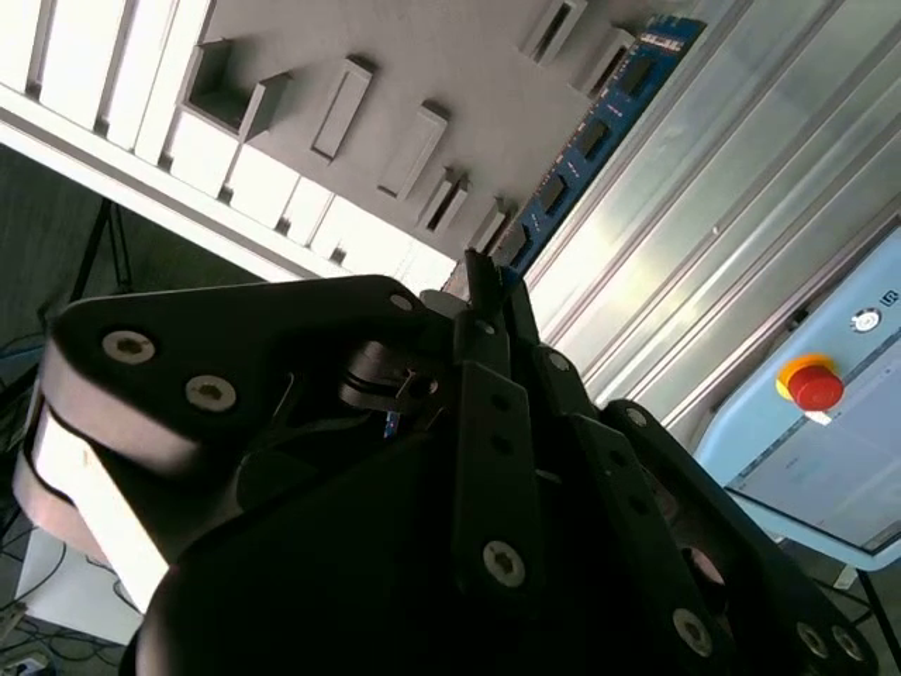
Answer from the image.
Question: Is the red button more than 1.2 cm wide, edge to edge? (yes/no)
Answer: Yes.

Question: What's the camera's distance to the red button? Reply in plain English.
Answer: That's 34.4 cm.

